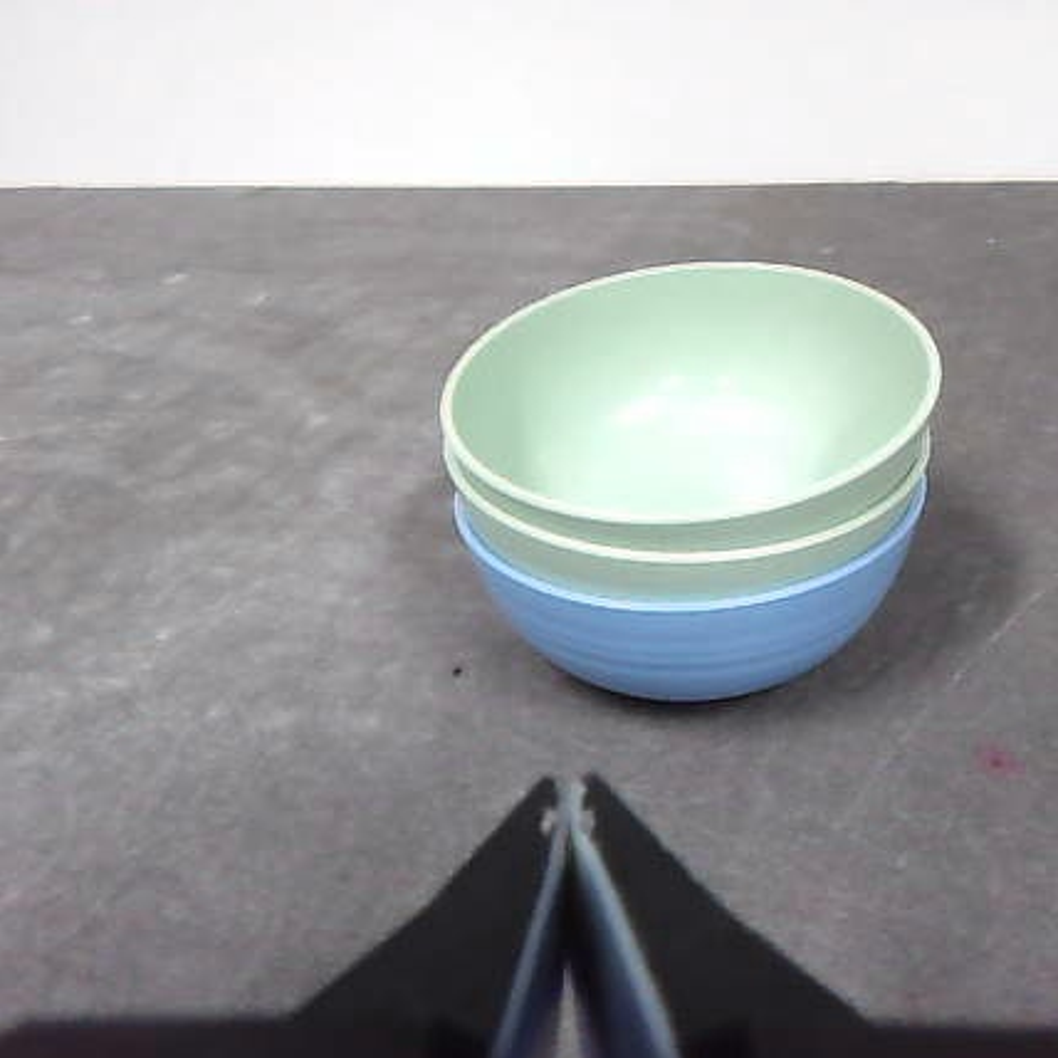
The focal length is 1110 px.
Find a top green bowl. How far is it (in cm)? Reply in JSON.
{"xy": [681, 406], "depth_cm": 36.2}
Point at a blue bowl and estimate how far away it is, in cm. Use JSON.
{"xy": [713, 648], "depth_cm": 28.2}
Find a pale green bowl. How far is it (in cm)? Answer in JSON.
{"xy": [582, 567], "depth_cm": 27.3}
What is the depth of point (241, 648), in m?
0.371
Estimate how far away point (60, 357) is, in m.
0.607
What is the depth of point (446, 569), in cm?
40.0
